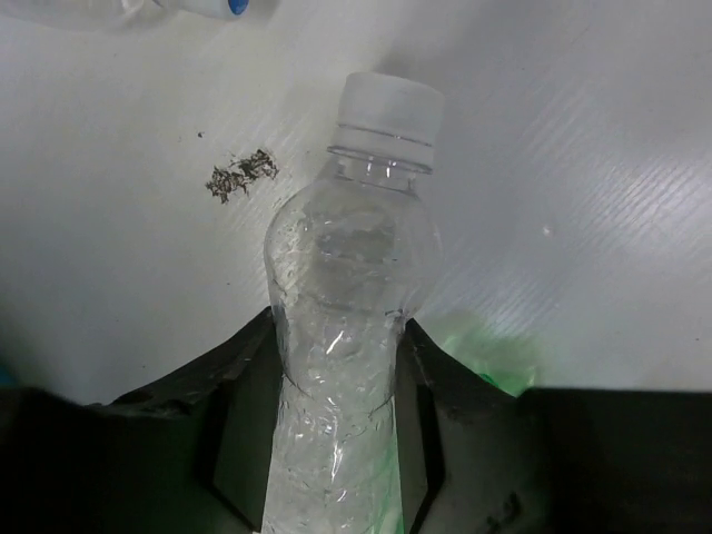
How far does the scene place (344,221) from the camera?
14.7 centimetres

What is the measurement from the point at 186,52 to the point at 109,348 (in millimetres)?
136

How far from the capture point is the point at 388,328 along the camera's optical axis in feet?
0.496

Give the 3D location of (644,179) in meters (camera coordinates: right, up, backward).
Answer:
(0.109, 0.034, -0.163)

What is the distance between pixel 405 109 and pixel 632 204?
0.094 metres

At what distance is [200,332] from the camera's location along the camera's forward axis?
0.647 feet

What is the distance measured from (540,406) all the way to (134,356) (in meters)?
0.208

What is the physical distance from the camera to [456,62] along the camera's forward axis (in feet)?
0.518

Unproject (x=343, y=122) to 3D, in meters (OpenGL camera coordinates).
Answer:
(-0.005, 0.055, -0.162)

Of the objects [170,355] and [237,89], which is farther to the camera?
[170,355]

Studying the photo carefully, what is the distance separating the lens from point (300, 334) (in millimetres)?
145

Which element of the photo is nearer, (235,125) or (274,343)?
(274,343)

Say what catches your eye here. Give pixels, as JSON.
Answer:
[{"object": "slim clear bottle", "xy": [339, 323]}]

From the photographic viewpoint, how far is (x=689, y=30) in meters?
0.149

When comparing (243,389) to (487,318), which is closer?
(243,389)

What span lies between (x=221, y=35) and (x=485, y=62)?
9.8 cm

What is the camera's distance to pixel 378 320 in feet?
0.491

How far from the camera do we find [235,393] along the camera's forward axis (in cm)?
8.4
